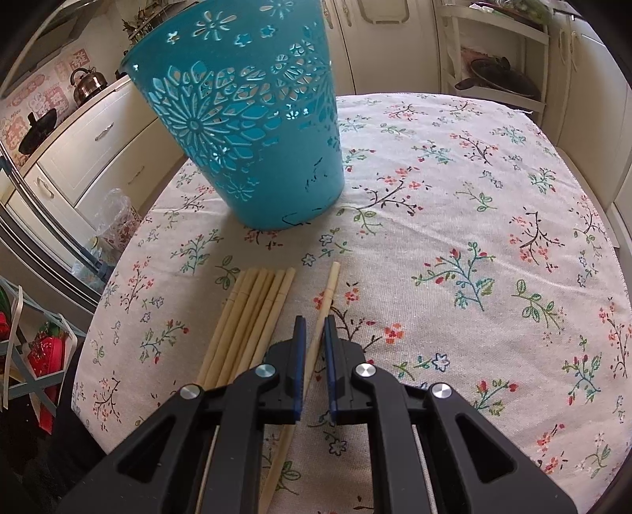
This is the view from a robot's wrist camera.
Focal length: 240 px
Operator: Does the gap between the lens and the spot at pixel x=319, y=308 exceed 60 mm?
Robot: yes
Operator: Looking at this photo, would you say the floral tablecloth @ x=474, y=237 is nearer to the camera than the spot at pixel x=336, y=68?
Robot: yes
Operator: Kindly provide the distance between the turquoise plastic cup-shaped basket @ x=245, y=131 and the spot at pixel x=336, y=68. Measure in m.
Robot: 1.004 m
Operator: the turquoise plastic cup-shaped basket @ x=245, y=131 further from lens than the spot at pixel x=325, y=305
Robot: no
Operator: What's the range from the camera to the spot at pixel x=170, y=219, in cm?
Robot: 23.0 cm
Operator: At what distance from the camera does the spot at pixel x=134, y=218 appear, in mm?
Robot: 798 mm
